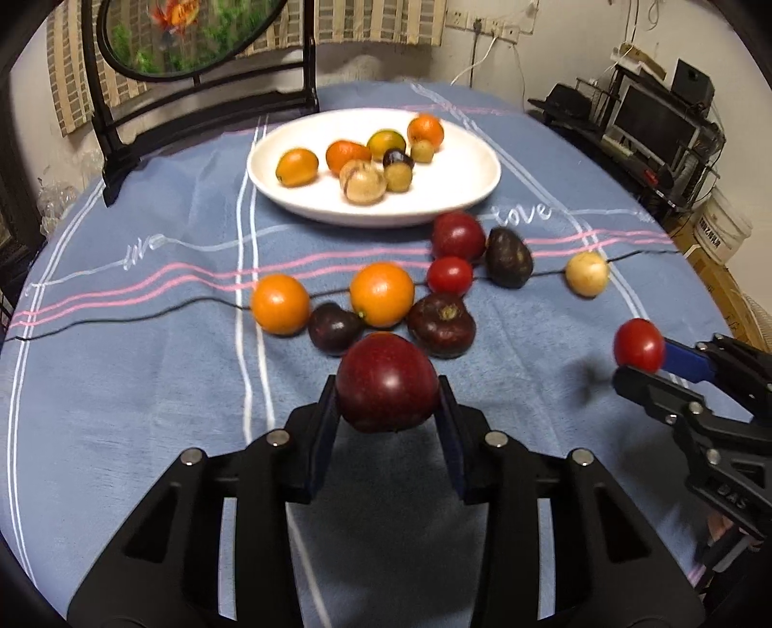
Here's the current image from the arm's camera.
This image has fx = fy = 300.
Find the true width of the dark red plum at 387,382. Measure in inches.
approx. 1.5 inches
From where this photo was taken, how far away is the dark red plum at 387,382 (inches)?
approx. 3.7 inches
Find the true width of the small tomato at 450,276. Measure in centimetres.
approx. 3.0 centimetres
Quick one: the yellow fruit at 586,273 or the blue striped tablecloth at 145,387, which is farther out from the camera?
the yellow fruit
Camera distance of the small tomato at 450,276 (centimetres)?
approx. 18.4 centimetres
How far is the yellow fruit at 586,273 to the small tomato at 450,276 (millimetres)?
approx. 117 millimetres
